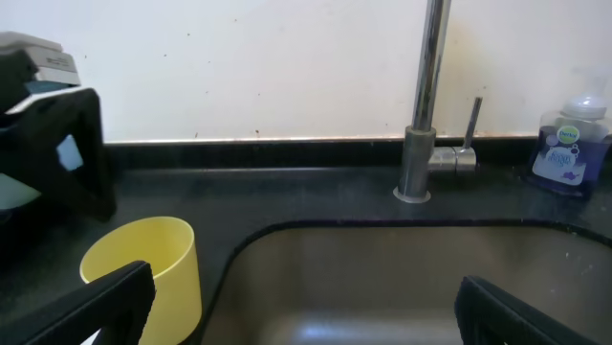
Turn this picture upside down. Is the soap bottle near (x=575, y=138) then on the right or left of the faucet? Answer: left
With pixel columns counted from the left edge, is the soap bottle near (x=575, y=138)'s column minus the centre column negative or positive? Answer: positive
